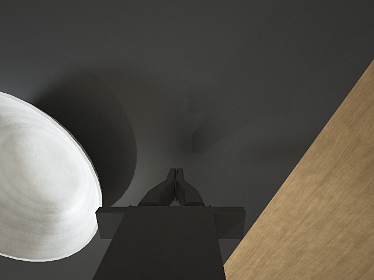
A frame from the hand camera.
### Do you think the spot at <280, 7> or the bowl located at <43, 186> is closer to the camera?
the spot at <280, 7>

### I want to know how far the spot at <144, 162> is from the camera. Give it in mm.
191 mm

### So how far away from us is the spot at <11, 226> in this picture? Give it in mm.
203 mm

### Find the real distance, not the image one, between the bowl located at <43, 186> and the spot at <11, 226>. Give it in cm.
6.0 cm

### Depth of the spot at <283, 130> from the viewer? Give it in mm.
171 mm

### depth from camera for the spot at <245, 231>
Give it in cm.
21.1 cm

